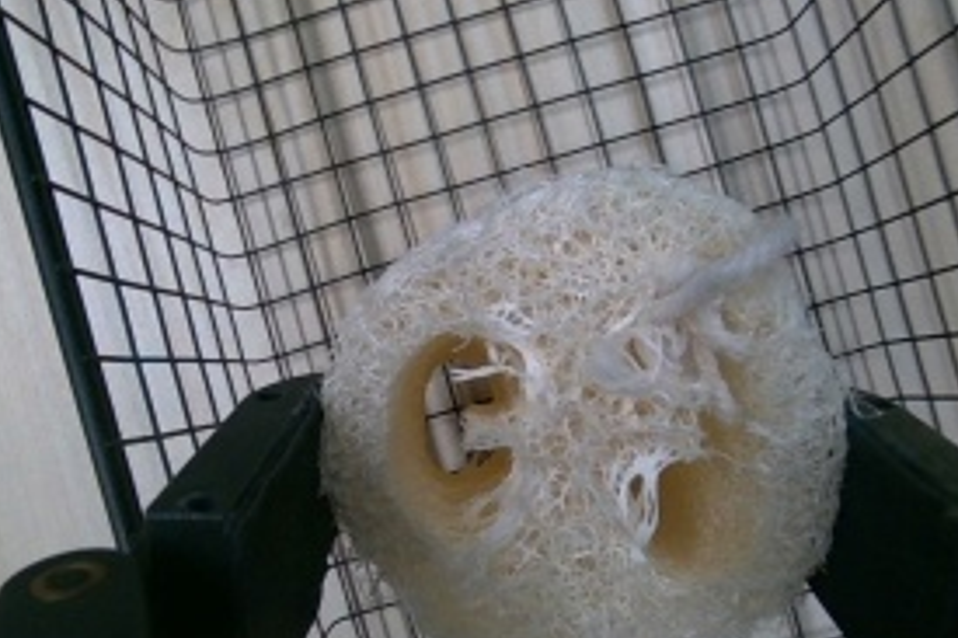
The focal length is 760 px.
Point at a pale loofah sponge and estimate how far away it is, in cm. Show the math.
Position in the image: (593, 556)
Edges: (338, 515), (824, 352)
Apparent size = sqrt((824 - 338)**2 + (515 - 352)**2) = 513 px
Actual size ~ 5.4 cm
Depth = focal length * actual size / apparent size = 760 * 5.4 / 513 = 8.0 cm
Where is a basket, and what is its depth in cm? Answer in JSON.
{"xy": [273, 109], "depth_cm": 18.6}
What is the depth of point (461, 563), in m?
0.08
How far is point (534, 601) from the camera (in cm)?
7.8
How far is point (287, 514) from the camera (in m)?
0.08
